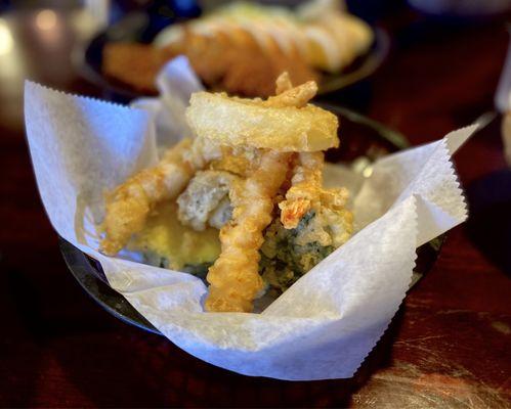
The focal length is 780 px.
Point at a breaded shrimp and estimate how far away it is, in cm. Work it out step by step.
Position in the image: (245, 236)
Opposite edges: (222, 310), (271, 150)
Span in pixels = √((271 − 222)² + (310 − 150)²) = 167 px
Real span ≈ 8.6 cm
Distance = focal length × real span / span in pixels = 780 × 8.6 / 167 = 40.2 cm
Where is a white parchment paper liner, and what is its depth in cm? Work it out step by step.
Position in the image: (301, 311)
Opposite edges: (34, 164), (406, 289)
Span in pixels = √((406 − 34)² + (289 − 164)²) = 392 px
Real span ≈ 19.7 cm
Distance = focal length × real span / span in pixels = 780 × 19.7 / 392 = 39.2 cm
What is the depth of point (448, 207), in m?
0.396
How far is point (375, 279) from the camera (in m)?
0.357
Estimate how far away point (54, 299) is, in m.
0.463
